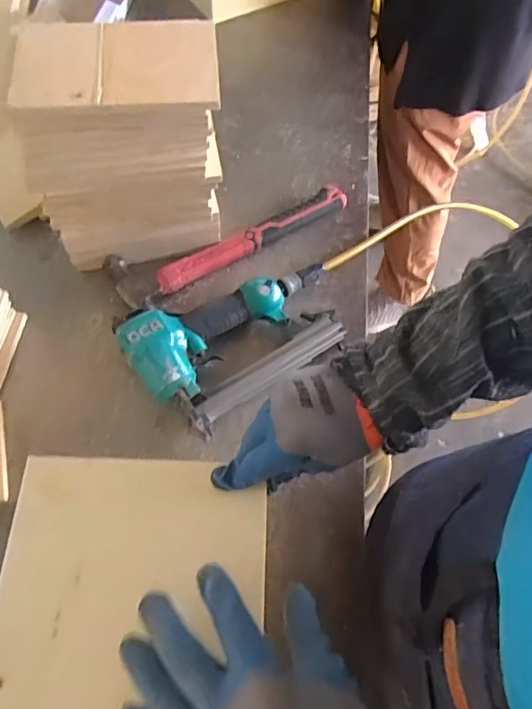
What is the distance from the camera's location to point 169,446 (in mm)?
597

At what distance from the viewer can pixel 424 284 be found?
4.650 feet

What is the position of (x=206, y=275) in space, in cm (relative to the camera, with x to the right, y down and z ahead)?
(-7.6, -10.1, 68.5)

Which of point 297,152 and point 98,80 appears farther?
point 297,152

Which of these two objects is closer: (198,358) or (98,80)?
(98,80)

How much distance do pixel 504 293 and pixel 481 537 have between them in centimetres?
17.5

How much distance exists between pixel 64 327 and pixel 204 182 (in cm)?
25.1

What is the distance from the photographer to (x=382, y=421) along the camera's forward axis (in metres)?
0.398

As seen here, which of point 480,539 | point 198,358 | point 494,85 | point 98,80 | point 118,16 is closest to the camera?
point 480,539

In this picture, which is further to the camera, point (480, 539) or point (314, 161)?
point (314, 161)

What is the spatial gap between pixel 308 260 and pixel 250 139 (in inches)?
9.22

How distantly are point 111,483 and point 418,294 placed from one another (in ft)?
3.860

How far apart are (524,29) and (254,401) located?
114.7 centimetres

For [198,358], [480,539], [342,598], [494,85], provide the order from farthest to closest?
[494,85] > [198,358] > [342,598] > [480,539]

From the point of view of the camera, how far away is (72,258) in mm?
671

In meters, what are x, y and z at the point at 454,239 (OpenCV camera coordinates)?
(0.618, -0.377, 1.747)

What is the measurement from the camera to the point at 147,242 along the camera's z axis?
660 mm

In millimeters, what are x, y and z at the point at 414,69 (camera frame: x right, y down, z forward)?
(385, -738, 1382)

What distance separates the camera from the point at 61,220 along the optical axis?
0.614m

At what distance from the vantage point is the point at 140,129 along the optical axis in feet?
1.697

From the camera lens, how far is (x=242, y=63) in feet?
2.879

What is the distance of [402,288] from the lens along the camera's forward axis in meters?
1.432

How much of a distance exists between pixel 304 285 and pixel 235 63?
17.48 inches
